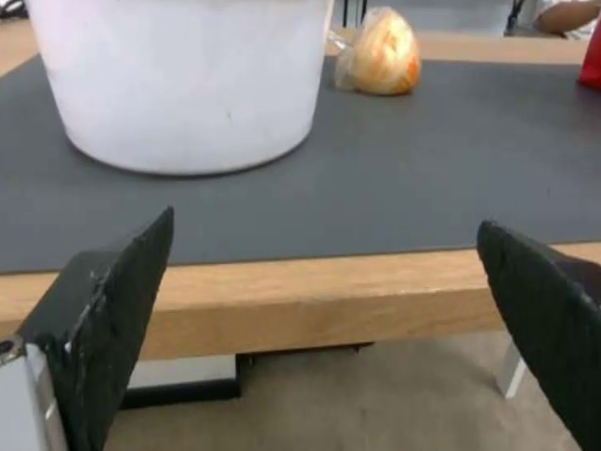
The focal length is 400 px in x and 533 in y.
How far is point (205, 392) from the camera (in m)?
1.127
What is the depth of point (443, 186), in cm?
27.9
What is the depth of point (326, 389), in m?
1.195
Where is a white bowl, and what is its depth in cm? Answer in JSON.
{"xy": [184, 55], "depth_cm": 21.9}
